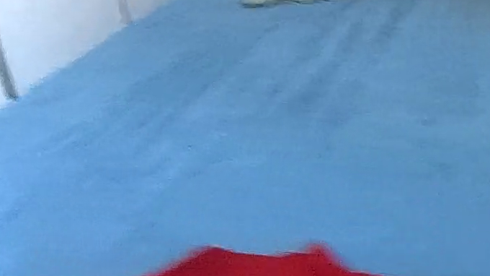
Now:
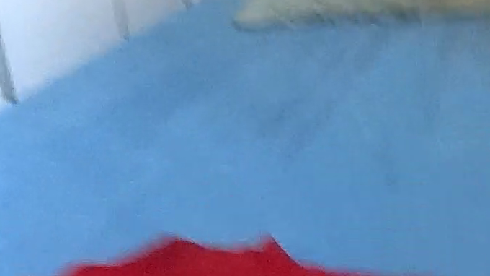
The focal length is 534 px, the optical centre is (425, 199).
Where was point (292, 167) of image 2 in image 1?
[321, 155]
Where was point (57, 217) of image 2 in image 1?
[69, 222]
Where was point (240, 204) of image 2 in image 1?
[268, 199]
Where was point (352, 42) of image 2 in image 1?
[368, 17]
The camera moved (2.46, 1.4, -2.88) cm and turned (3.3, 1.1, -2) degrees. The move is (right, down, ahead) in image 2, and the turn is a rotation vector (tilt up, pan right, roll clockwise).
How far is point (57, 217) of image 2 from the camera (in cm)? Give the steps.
Same point in image 1: (69, 222)
Lens distortion: too large to triangulate
Estimated depth: about 40.9 cm
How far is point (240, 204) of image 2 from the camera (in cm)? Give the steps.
Same point in image 1: (268, 199)
Lens distortion: too large to triangulate
Estimated depth: about 41.2 cm
